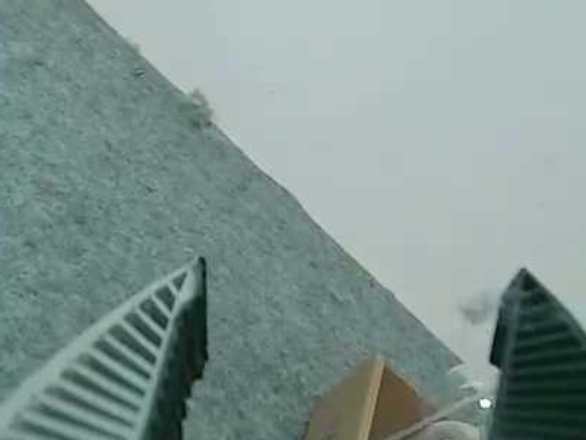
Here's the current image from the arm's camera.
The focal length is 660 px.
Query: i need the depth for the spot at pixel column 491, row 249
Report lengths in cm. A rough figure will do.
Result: 53cm
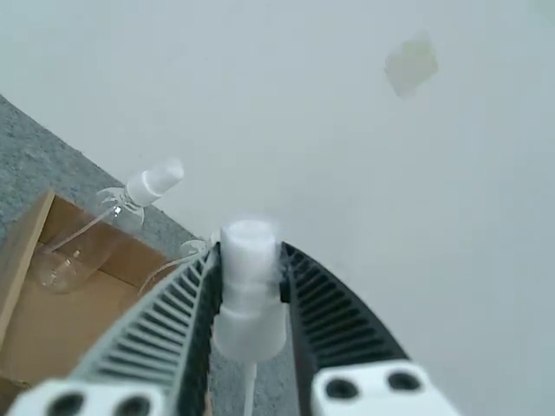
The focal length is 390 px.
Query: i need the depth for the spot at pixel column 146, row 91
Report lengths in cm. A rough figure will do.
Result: 48cm
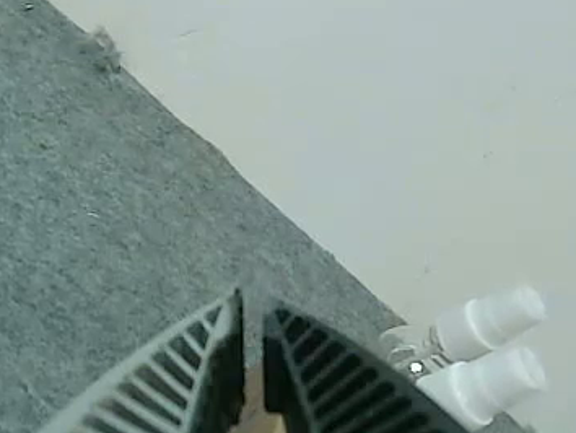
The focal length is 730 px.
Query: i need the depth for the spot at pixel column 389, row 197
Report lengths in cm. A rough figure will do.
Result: 49cm
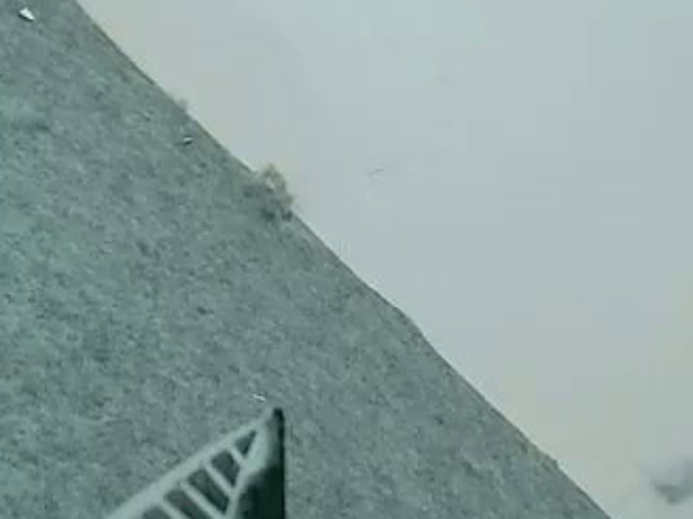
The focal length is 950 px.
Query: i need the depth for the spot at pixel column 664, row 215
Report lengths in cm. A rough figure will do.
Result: 46cm
